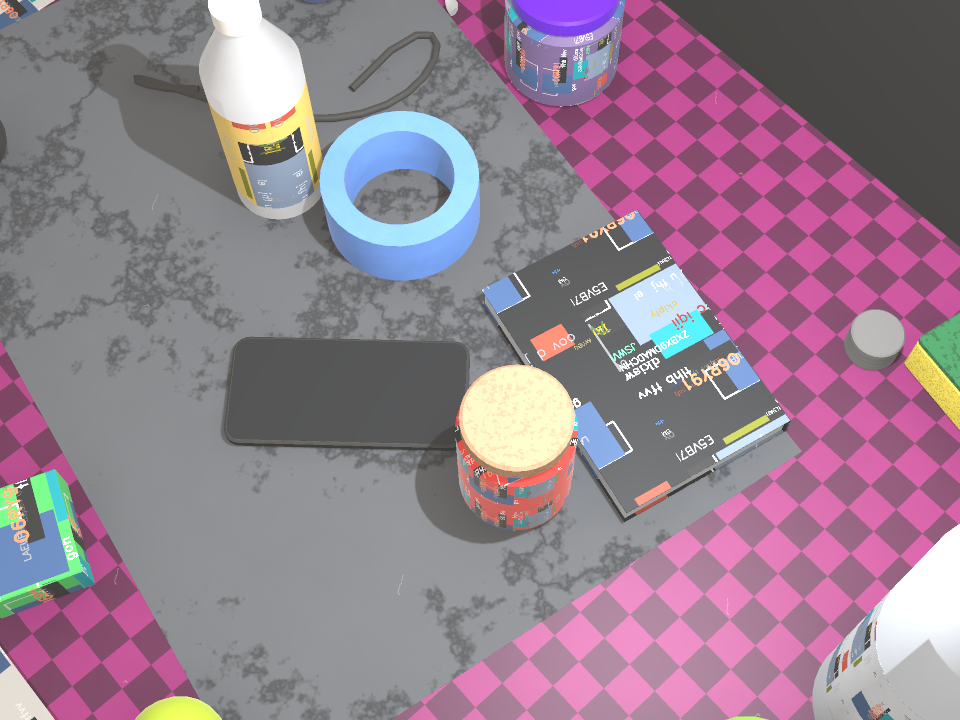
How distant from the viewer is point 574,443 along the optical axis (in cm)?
80.3

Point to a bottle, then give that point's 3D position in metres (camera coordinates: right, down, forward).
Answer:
(261, 110), at (-0.138, -0.157, 0.856)

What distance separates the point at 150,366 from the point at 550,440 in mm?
304

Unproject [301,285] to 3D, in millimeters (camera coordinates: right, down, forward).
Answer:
(-125, -52, 951)

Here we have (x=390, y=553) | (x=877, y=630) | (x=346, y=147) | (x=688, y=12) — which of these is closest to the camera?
(x=877, y=630)

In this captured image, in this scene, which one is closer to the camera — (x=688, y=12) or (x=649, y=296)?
(x=649, y=296)

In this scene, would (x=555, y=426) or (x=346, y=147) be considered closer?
(x=555, y=426)

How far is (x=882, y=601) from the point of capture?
27.61 inches

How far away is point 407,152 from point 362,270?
3.64 inches

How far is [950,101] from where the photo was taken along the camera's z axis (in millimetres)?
1163

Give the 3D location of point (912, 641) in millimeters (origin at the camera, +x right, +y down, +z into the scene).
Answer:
(200, 130, 628)

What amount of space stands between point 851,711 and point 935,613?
164 millimetres

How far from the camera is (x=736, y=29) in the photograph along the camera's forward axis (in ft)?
4.39

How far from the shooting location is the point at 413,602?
0.85 m

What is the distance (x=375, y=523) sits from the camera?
0.88 metres

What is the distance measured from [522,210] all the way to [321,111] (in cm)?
17.3

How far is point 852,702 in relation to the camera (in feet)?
2.42

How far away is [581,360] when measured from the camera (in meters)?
0.90
